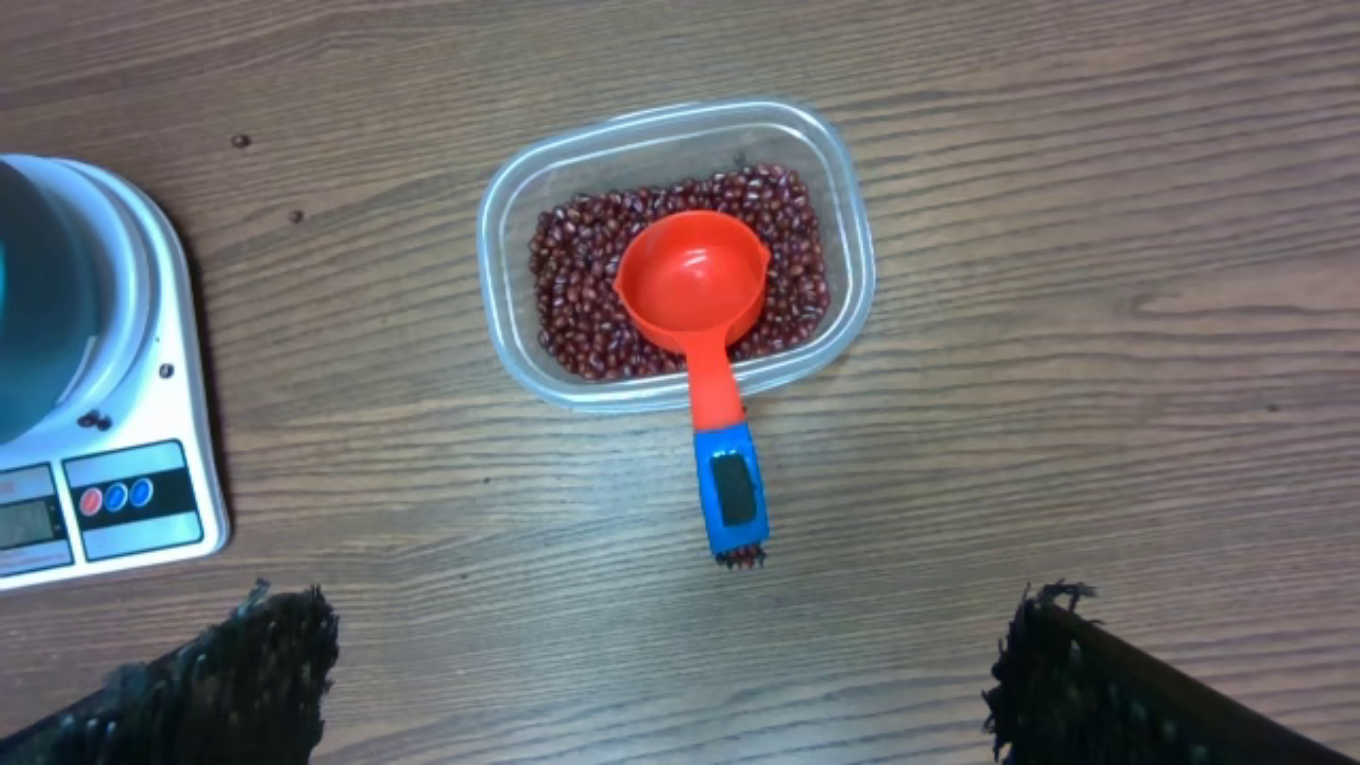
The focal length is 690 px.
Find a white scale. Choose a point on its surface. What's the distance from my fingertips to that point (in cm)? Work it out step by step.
Where the fingertips would meet: at (673, 632), depth: about 9.5 cm
White scale: at (111, 491), depth: about 35.5 cm
Ahead = object depth - fingertip depth = 35.5 - 9.5 = 26.0 cm
Right of the fingertips: about -29.3 cm
Down from the fingertips: about 2.4 cm
Total distance = sqrt(ahead^2 + right^2 + down^2) = sqrt(26.0^2 + (-29.3)^2 + 2.4^2) = 39.2 cm
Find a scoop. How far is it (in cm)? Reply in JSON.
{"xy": [695, 258], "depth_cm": 32.0}
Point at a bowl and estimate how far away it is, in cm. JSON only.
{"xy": [653, 147], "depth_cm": 29.3}
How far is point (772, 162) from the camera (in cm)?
31.3
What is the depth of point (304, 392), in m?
0.369
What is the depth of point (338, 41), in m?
0.378
